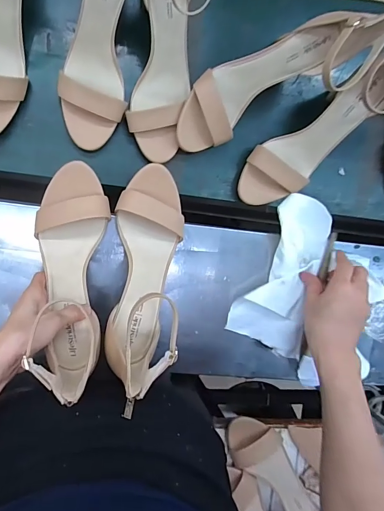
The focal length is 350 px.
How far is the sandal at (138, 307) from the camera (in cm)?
47.5
